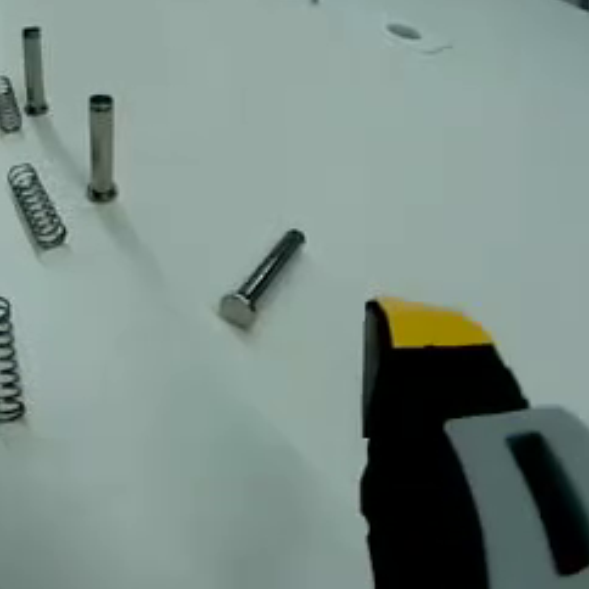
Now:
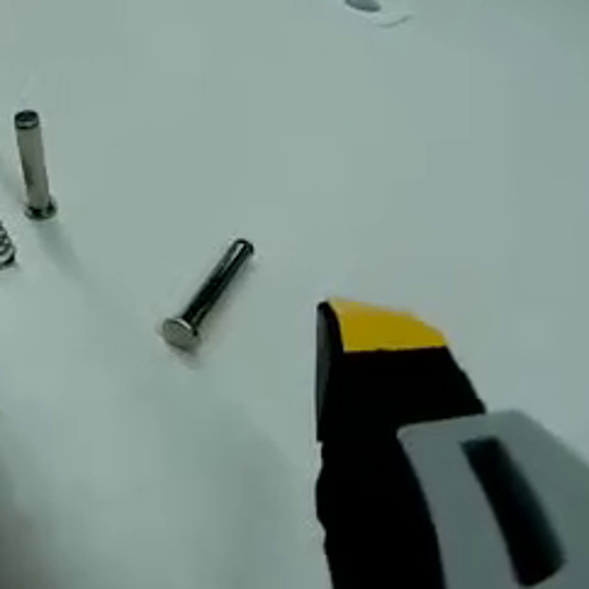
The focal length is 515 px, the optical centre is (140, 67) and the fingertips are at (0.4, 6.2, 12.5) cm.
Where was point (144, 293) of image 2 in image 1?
[202, 276]
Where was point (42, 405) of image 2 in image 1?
[89, 381]
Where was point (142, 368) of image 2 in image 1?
[195, 349]
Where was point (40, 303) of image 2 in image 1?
[92, 282]
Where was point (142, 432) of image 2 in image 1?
[193, 407]
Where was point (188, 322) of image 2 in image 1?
[246, 298]
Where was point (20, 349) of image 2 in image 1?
[70, 325]
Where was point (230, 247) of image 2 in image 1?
[284, 235]
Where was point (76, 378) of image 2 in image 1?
[129, 353]
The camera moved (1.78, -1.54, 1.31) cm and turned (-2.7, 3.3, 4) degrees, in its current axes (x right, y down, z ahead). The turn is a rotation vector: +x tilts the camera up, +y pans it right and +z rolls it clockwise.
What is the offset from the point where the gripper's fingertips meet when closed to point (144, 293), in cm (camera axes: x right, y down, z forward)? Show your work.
Same point in image 1: (202, 276)
Lens distortion: noticeable, but triangulation still works here
With the camera's turn undone = (202, 276) rotated by (2.7, -3.3, -4) degrees = (185, 243)
Shift in y = 243 - 293 = -50 px
Pixels from centre = 243 - 67 = 176 px
Depth = (focal length * move down - pixels from centre * move ahead) / shift = (515 * (-1.54) - 176 * 1.31) / (-50) = (-793.1 - 230.56) / (-50) = -1023.66 / (-50) = 20.5 cm
Right of the camera ~ 0.2 cm
Down from the camera ~ 9.6 cm
Offset = (right, down, depth) - fingertips = (0.2, 9.6, 20.5) - (0.4, 6.2, 12.5) = (-0.2, 3.4, 8.0) cm
Would closing now pinch that exact spot? no
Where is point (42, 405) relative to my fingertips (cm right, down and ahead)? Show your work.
Same point in image 1: (89, 381)
Lens distortion: too large to triangulate
Estimated depth ~ 15.9 cm
Right of the camera ~ -3.6 cm
Down from the camera ~ 12.6 cm
Offset = (right, down, depth) - fingertips = (-3.6, 12.6, 15.9) - (0.4, 6.2, 12.5) = (-4.0, 6.4, 3.4) cm
Would closing now pinch that exact spot? no
